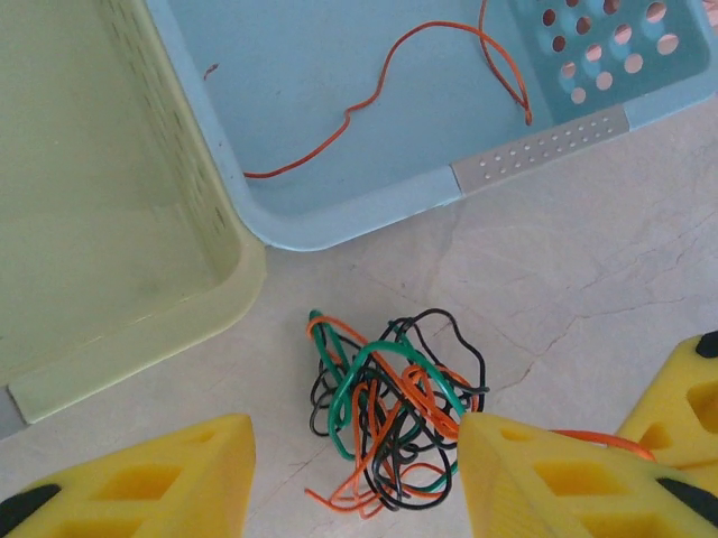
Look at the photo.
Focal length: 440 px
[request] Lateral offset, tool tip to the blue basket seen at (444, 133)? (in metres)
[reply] Right by 0.048m.
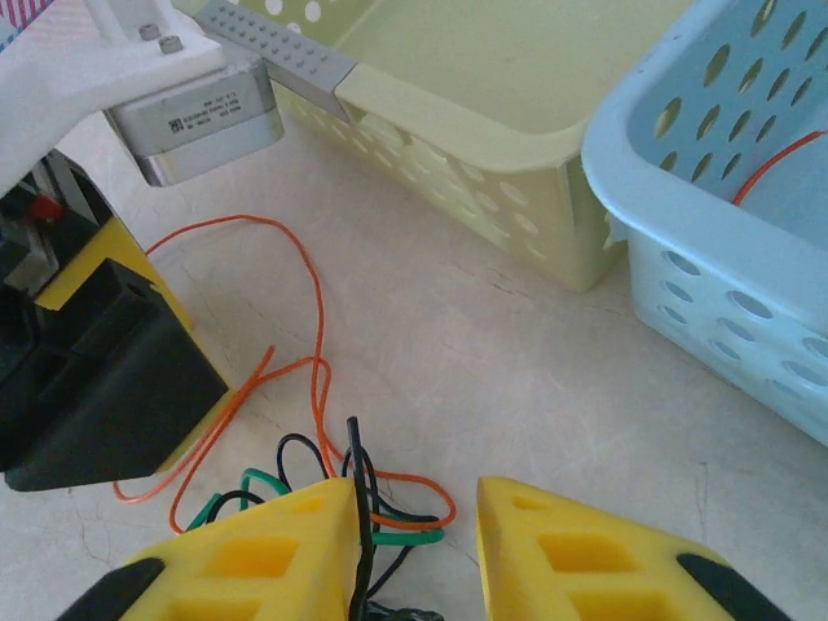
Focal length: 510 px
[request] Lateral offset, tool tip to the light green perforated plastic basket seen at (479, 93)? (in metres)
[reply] Right by 0.028m.
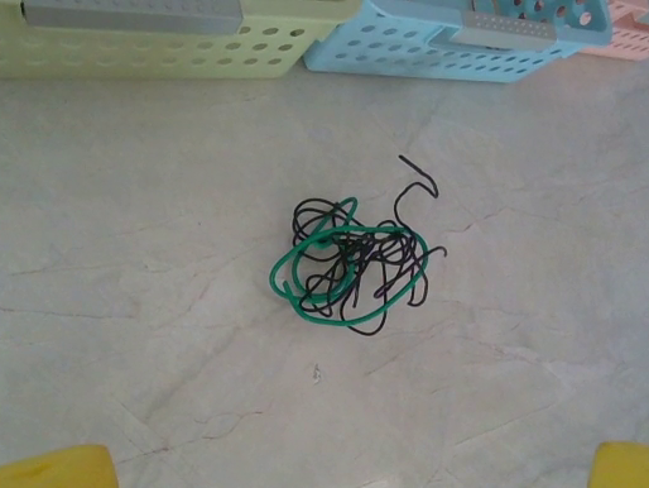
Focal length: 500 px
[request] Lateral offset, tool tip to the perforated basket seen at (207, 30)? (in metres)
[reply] Left by 0.059m.
